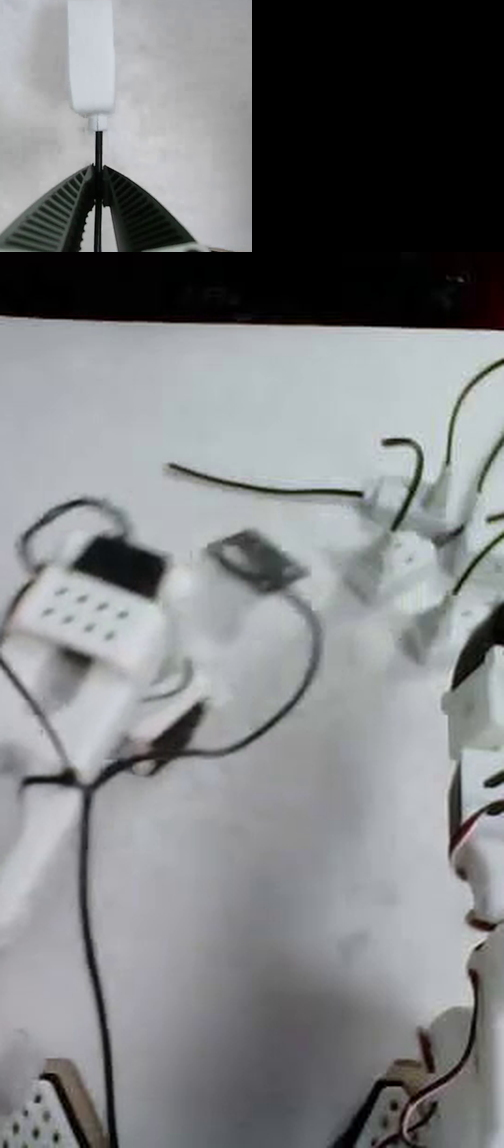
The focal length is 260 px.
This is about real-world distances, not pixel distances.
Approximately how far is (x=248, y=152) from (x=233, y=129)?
0.96 inches

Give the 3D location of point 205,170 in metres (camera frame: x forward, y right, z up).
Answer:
(0.181, 0.054, -0.031)

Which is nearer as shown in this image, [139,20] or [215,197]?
[139,20]

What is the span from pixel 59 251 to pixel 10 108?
8.6 centimetres

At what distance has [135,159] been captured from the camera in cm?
16.6

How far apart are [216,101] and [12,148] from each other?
0.400 feet

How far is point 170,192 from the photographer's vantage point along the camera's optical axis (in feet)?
0.618

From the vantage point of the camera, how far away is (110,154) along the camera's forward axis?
0.161 m

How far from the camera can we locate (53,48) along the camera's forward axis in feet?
0.395

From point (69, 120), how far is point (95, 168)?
3.3 centimetres

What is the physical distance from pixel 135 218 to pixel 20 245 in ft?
0.134

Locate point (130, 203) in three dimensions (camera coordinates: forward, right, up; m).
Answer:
(0.104, 0.002, -0.031)

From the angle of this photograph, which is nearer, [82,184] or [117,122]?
[82,184]

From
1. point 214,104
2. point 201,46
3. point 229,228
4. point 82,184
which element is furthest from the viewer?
point 229,228

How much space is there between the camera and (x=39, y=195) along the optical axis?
17.2cm

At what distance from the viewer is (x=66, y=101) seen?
137mm

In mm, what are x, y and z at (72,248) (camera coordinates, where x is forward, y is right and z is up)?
(87, -18, -42)

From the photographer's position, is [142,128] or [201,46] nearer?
[201,46]

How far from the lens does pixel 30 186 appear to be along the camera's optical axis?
6.57 inches

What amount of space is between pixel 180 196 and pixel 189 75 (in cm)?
9.5

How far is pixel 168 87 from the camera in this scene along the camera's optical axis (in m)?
0.142

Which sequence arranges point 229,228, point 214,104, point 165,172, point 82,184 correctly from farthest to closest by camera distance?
point 229,228, point 165,172, point 214,104, point 82,184

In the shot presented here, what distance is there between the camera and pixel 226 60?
137 millimetres
